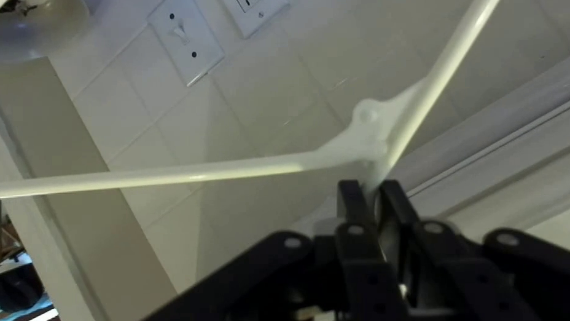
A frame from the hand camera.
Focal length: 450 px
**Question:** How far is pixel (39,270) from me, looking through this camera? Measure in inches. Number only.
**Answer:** 28.8

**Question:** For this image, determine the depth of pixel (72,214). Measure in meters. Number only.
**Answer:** 0.704

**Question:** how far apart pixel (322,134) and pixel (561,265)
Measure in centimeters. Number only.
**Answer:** 41.5

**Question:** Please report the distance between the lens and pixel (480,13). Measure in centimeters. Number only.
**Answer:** 14.7

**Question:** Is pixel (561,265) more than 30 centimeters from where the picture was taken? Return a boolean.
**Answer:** False

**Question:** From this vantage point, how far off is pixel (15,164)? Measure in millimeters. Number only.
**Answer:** 724

